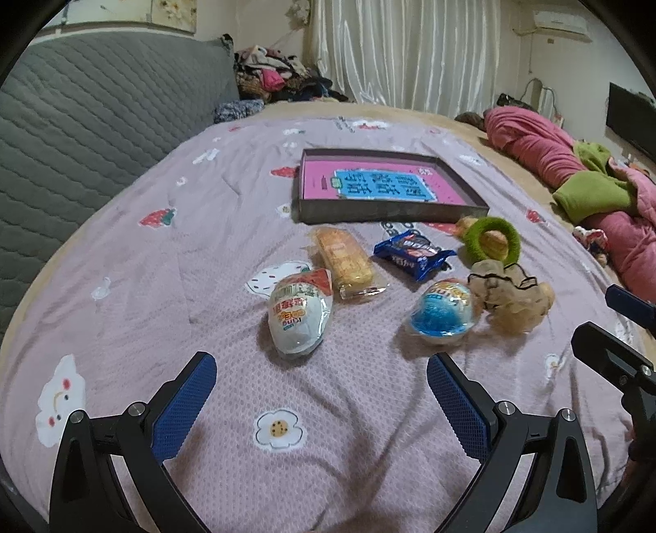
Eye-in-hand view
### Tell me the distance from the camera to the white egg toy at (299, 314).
6.8 inches

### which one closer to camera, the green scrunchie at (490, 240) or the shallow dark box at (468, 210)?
the green scrunchie

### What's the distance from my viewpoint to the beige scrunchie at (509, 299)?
6.2 inches

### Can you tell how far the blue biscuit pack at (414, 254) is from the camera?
9.7 inches

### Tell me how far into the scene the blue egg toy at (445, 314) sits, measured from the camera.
6.7 inches

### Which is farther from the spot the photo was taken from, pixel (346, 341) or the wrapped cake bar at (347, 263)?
the wrapped cake bar at (347, 263)

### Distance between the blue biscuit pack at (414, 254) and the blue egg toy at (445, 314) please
3.6 inches

